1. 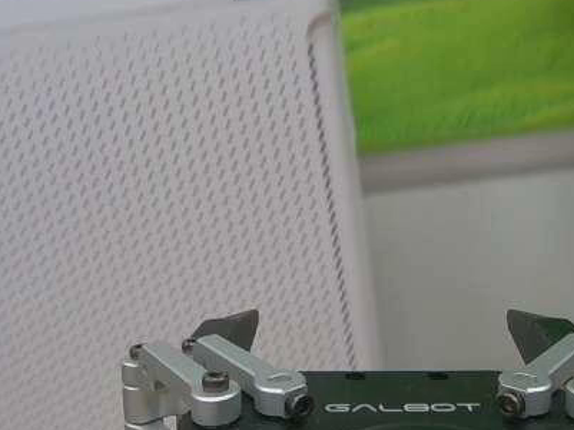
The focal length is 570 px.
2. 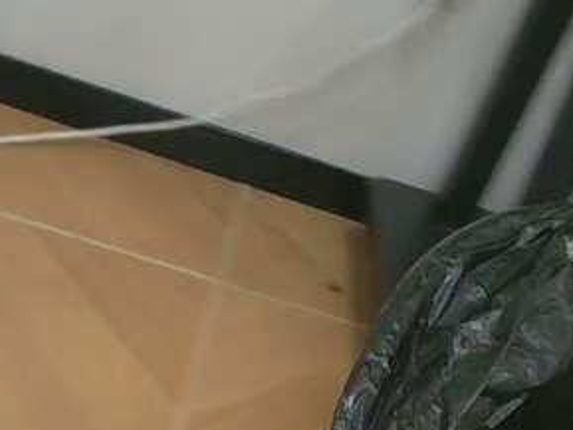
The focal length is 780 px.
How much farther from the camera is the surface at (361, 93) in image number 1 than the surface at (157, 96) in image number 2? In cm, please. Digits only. 17.2
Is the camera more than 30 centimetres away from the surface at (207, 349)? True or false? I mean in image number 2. True
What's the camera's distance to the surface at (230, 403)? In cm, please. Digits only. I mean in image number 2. 63.3
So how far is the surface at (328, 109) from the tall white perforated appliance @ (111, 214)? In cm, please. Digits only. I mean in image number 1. 28.8
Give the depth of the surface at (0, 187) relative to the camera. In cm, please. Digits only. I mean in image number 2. 80.6
